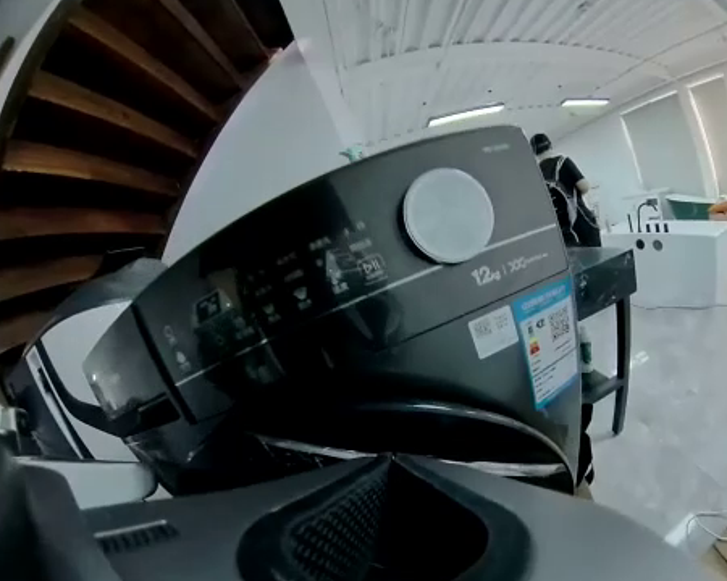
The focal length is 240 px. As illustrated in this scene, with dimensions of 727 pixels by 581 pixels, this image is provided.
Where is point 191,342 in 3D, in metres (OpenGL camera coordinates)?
(-0.152, -0.040, -0.191)

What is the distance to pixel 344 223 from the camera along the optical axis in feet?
0.57

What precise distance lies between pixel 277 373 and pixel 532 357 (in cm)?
22.0

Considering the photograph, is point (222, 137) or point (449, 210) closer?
point (449, 210)

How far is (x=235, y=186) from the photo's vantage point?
154.7 centimetres

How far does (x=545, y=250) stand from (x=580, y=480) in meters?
0.57

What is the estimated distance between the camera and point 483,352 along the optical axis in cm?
17.9

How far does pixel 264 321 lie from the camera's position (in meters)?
0.18

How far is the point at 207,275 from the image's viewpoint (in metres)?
0.18

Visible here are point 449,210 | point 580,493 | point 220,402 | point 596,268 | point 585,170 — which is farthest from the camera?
point 585,170

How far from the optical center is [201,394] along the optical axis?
19.6cm

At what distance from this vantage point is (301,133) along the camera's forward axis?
155.4 centimetres

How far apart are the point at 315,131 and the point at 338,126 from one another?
0.19 meters

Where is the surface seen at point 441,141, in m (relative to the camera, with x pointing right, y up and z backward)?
(0.055, 0.114, -0.169)

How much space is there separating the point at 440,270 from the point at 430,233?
31 mm

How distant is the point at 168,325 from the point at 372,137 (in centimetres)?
431.4

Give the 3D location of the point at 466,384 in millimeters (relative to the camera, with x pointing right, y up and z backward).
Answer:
(86, -78, -182)

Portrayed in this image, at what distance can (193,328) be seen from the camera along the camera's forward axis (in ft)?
0.62

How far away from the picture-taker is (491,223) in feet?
0.52

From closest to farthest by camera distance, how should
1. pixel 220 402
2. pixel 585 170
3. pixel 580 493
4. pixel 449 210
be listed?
1. pixel 449 210
2. pixel 220 402
3. pixel 580 493
4. pixel 585 170

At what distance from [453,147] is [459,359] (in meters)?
0.17

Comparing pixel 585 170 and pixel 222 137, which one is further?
pixel 585 170

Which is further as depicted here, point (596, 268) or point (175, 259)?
point (175, 259)
